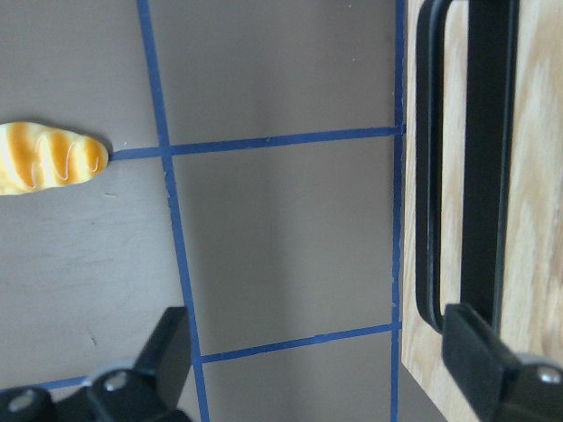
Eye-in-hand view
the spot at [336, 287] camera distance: 49 cm
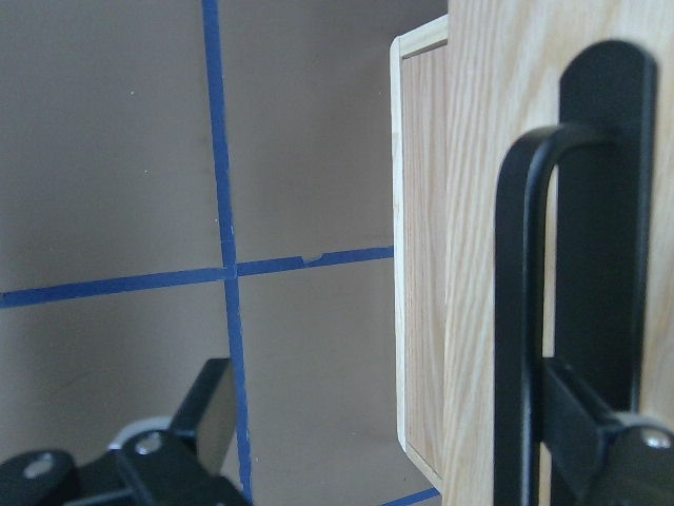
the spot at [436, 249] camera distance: 34 cm
